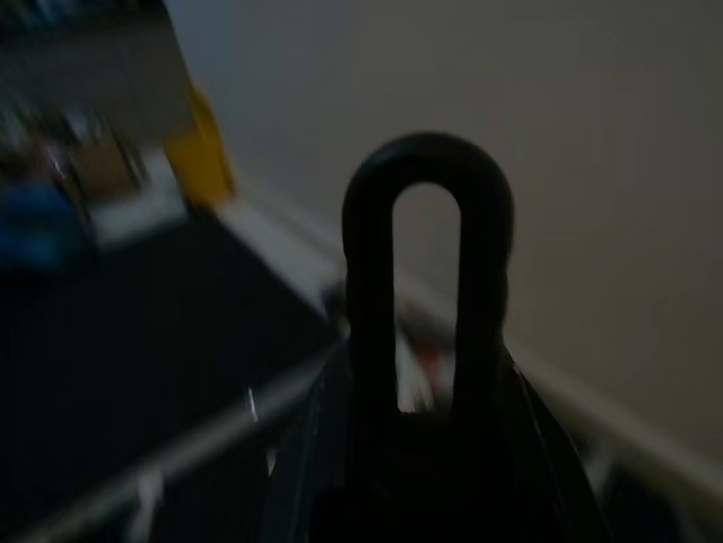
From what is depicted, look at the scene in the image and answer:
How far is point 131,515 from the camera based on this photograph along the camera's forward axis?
3.059ft

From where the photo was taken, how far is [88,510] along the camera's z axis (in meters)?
0.954

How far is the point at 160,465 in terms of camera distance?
1012mm
